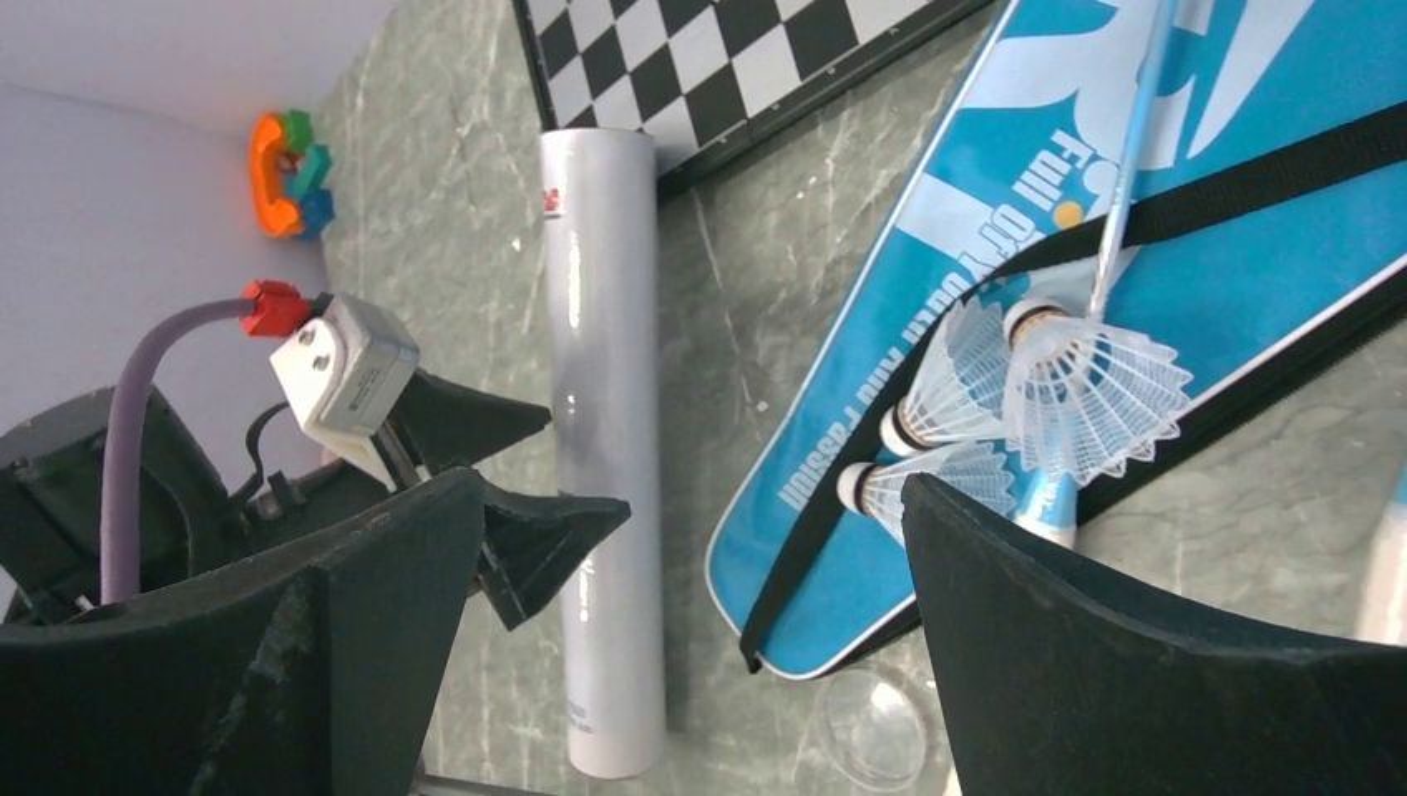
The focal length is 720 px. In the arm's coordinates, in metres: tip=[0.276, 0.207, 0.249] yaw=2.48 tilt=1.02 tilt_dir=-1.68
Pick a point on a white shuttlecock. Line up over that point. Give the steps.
White shuttlecock: at (949, 407)
Going straight down, the gripper lands at: (996, 420)
Gap right in the picture ≈ -0.020 m
Gap up in the picture ≈ 0.005 m
Picture right, in the arm's axes = (cos(yaw), sin(yaw)) = (cos(2.48), sin(2.48)) = (-0.789, 0.614)
Picture up, in the arm's axes = (-sin(yaw), cos(yaw)) = (-0.614, -0.789)
Move = gap right · picture right + gap up · picture up = -0.020 · (-0.789, 0.614) + 0.005 · (-0.614, -0.789) = (0.013, -0.016) m
Goal = tip + move = (0.276, 0.207) + (0.013, -0.016) = (0.289, 0.191) m
Length of the move = √(0.013² + (-0.016)²) = 0.021 m
Already lined up (within 0.02 m)? 0.021 ≥ 0.02, so no
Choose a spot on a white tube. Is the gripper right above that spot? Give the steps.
White tube: at (598, 161)
Going straight down, the gripper lands at: (996, 420)
Gap right in the picture ≈ -0.204 m
Gap up in the picture ≈ 0.129 m
Picture right, in the arm's axes = (cos(yaw), sin(yaw)) = (cos(2.48), sin(2.48)) = (-0.789, 0.614)
Picture up, in the arm's axes = (-sin(yaw), cos(yaw)) = (-0.614, -0.789)
Move = gap right · picture right + gap up · picture up = -0.204 · (-0.789, 0.614) + 0.129 · (-0.614, -0.789) = (0.082, -0.227) m
Goal = tip + move = (0.276, 0.207) + (0.082, -0.227) = (0.358, -0.020) m
Length of the move = √(0.082² + (-0.227)²) = 0.241 m
Lined up (within 0.02 m)? 0.241 ≥ 0.02, so no
